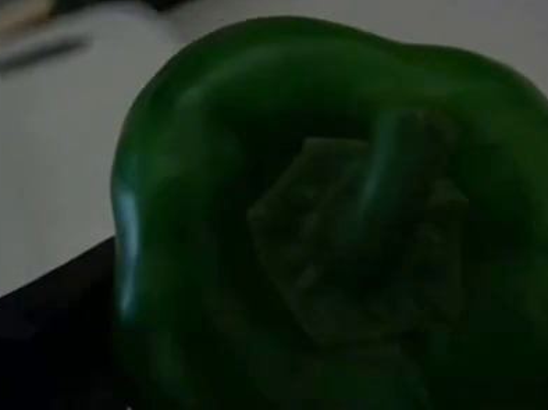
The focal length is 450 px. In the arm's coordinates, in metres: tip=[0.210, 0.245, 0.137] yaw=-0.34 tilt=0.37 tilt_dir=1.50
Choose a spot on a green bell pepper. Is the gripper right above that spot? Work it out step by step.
Green bell pepper: at (345, 230)
Spot straight below the gripper: (313, 243)
Error right in the picture ≈ 0.005 m
Error up in the picture ≈ 0.010 m
Picture right, in the arm's axes = (cos(yaw), sin(yaw)) = (cos(-0.34), sin(-0.34)) = (0.943, -0.333)
Picture up, in the arm's axes = (-sin(yaw), cos(yaw)) = (0.333, 0.943)
Move = error right · picture right + error up · picture up = 0.005 · (0.943, -0.333) + 0.010 · (0.333, 0.943) = (0.008, 0.008) m
Goal = tip + move = (0.210, 0.245) + (0.008, 0.008) = (0.218, 0.253) m
Length of the move = √(0.008² + 0.008²) = 0.011 m
Lined up (within 0.02 m)? 0.011 < 0.02, so yes
